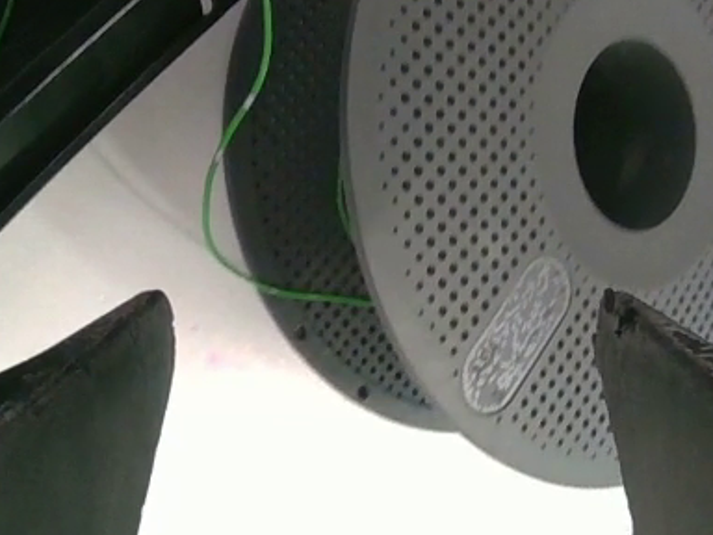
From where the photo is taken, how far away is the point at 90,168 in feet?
0.68

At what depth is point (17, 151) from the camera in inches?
6.31

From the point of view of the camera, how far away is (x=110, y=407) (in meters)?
0.12

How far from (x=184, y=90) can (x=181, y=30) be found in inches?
1.49

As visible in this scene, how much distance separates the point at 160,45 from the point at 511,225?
0.09 m

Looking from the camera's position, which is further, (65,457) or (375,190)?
(375,190)

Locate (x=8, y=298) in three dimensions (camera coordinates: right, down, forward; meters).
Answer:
(-0.085, 0.007, 0.199)

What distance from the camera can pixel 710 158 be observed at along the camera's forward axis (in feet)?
0.79

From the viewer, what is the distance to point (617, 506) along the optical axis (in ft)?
1.08

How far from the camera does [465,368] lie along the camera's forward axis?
0.19 m

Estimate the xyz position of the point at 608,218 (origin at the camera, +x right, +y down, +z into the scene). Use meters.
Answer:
(0.071, -0.014, 0.222)

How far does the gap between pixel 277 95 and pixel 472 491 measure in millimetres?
154

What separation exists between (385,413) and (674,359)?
0.16 m

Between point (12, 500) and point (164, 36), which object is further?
point (164, 36)

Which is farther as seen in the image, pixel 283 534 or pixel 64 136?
pixel 283 534

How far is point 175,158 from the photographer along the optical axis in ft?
0.71

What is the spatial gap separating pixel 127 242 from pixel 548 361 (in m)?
0.12

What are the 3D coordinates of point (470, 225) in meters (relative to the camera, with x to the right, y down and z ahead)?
(0.027, -0.010, 0.189)

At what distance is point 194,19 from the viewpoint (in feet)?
0.60

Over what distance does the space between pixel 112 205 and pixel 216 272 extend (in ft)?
0.11

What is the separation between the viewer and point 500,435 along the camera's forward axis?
200 millimetres

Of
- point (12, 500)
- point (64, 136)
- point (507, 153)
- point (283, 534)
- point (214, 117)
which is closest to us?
point (12, 500)

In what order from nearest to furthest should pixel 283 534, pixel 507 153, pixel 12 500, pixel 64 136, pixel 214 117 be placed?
pixel 12 500 < pixel 64 136 < pixel 507 153 < pixel 214 117 < pixel 283 534
